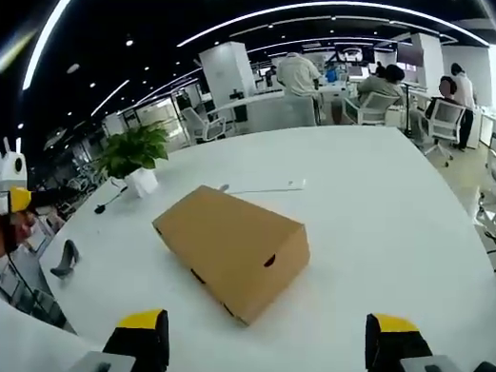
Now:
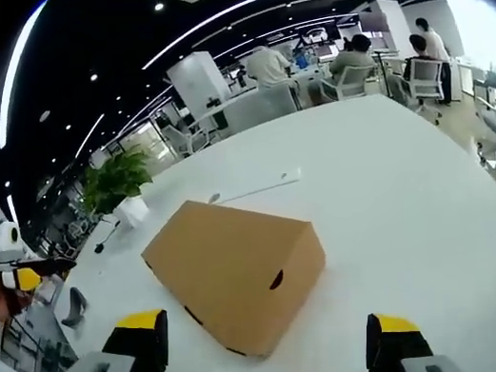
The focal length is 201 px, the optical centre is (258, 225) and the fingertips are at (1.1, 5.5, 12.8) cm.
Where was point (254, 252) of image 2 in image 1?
[256, 238]
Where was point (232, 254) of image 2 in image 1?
[238, 236]
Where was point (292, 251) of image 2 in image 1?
[285, 243]
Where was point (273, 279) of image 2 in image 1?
[267, 259]
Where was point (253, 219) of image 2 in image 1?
[257, 212]
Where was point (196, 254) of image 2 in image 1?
[206, 230]
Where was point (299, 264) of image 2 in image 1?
[289, 254]
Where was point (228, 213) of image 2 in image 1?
[236, 203]
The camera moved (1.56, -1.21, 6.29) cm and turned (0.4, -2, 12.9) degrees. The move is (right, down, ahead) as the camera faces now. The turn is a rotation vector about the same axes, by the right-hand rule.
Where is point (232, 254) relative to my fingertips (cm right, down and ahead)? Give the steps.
Match in image 1: (238, 236)
Lens distortion: small
Without the rotation = (238, 236) rotated by (-0.4, 2, -12.9) degrees = (248, 241)
Parallax in x = 248 - 232 = 16 px
Pixels from centre = 248 - 258 = -10 px
Depth = (focal length · move right - pixels from centre · move ahead) / parallax = (201 · 1.56 - (-10) · 6.29) / 16 = (313.56 - (-62.9)) / 16 = 376.46 / 16 = 23.5 cm
Right of the camera = (x - centre x) · depth / focal length = (232 - 258) · 23.5 / 201 = -3.0 cm
Down from the camera = (y - centre y) · depth / focal length = (254 - 225) · 23.5 / 201 = 3.4 cm
From the fingertips = (right, down, depth) - fingertips = (-3.0, 3.4, 23.5) - (1.1, 5.5, 12.8) = (-4.1, -2.1, 10.7) cm
Would the fingertips close on that exact spot? no
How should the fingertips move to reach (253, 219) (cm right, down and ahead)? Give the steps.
Match in image 1: (257, 212)
Lens distortion: small
Without the rotation = (257, 212) rotated by (-0.4, 2, -12.9) degrees = (261, 213)
Parallax in x = 261 - 253 = 8 px, too small to triangulate
Depth ≈ 26.4 cm
Right of the camera = (x - centre x) · depth / focal length = (253 - 258) · 26.4 / 201 = -0.7 cm
Down from the camera = (y - centre y) · depth / focal length = (219 - 225) · 26.4 / 201 = -0.8 cm
From the fingertips = (right, down, depth) - fingertips = (-0.7, -0.8, 26.4) - (1.1, 5.5, 12.8) = (-1.8, -6.3, 13.6) cm
Would the fingertips close on that exact spot? no
